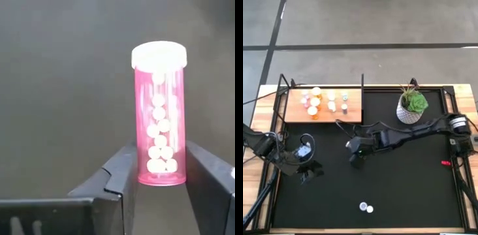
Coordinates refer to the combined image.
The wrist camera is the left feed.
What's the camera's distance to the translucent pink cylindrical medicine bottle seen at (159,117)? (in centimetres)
10 centimetres
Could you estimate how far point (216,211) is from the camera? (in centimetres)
7 centimetres
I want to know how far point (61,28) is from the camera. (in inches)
9 inches
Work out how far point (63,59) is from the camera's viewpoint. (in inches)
9 inches
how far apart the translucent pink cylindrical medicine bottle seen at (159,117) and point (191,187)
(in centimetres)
3 centimetres
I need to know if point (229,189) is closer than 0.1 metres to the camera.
Yes
